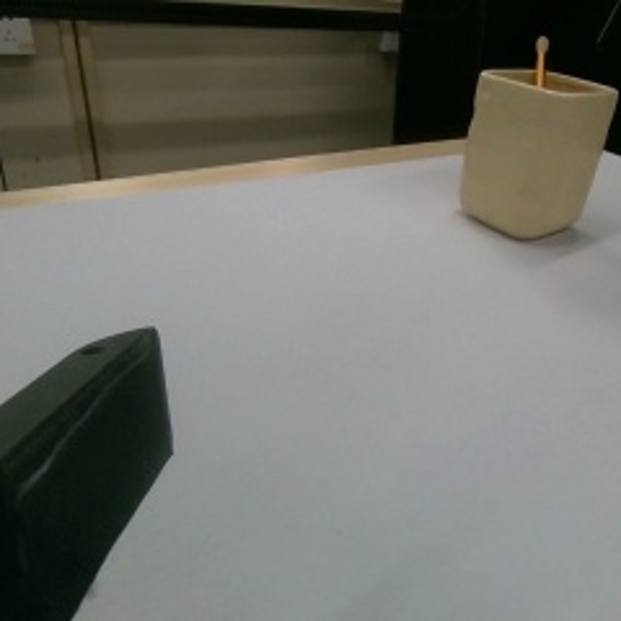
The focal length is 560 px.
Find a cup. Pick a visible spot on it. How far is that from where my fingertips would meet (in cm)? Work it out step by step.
Where the fingertips would meet: pixel (430, 343), depth ≈ 11.2 cm
Cup: pixel (539, 128), depth ≈ 38.1 cm
Ahead = object depth − fingertip depth = 38.1 − 11.2 = 26.9 cm
Right of the fingertips ≈ 10.0 cm
Down from the fingertips ≈ -13.1 cm
Total distance = √(ahead² + right² + down²) = √(26.9² + 10.0² + (-13.1)²) = 31.5 cm
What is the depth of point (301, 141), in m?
1.758
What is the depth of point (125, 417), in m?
0.079
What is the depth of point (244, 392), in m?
0.252
